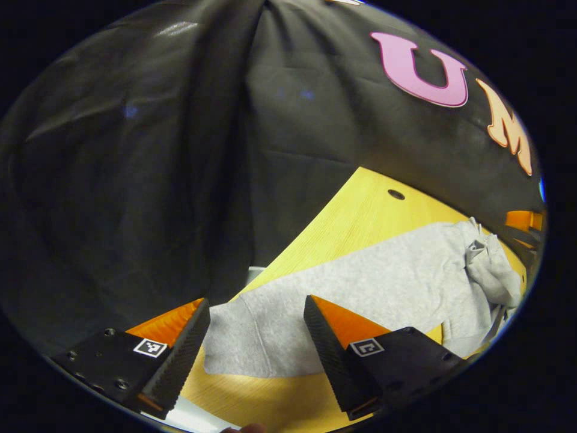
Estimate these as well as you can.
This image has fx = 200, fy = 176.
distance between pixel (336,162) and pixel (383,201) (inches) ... 10.3
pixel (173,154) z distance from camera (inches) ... 11.6
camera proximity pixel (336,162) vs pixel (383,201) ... pixel (383,201)
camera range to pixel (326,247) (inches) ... 11.0
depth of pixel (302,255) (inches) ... 10.2
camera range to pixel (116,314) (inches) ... 10.8
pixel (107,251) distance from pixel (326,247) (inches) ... 15.6
